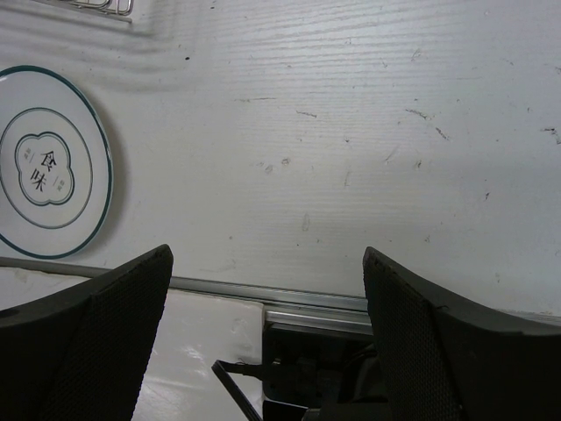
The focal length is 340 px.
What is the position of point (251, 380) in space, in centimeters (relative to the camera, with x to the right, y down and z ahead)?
(-2.7, 14.8, 30.7)

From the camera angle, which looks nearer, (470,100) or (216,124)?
(470,100)

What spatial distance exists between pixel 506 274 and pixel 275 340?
187mm

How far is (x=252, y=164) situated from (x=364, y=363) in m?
0.175

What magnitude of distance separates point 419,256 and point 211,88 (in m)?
0.211

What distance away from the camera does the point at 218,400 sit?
322 millimetres

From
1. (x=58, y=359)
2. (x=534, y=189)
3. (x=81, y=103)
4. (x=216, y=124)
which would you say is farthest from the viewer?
(x=81, y=103)

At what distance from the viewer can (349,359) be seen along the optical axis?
0.893ft

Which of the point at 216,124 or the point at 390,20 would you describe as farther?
the point at 216,124

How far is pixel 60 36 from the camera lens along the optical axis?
30.8 centimetres

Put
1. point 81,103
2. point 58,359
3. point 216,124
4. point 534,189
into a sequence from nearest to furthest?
point 58,359, point 534,189, point 216,124, point 81,103

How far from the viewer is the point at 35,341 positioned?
0.217ft

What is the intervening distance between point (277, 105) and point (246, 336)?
197 millimetres

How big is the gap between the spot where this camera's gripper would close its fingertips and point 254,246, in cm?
14.3

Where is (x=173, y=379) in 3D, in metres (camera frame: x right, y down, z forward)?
(-0.105, 0.159, 0.332)

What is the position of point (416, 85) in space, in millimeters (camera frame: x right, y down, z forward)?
(95, -91, 239)

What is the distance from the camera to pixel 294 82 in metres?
0.261

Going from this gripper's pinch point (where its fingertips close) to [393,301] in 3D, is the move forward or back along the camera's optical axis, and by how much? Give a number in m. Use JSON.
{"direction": "back", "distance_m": 0.042}

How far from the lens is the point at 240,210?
290 millimetres

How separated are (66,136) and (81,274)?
137 mm

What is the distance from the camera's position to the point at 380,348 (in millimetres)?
119

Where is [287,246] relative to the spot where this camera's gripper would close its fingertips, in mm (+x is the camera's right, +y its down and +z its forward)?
(12, 9, 134)

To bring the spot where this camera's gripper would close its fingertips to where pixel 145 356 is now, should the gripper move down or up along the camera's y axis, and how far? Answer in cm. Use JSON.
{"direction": "down", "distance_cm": 3.3}

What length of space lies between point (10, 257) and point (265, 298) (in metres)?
0.291

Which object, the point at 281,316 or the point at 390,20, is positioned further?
the point at 281,316

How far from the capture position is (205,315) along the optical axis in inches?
12.19

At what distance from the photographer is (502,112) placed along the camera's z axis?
0.228m
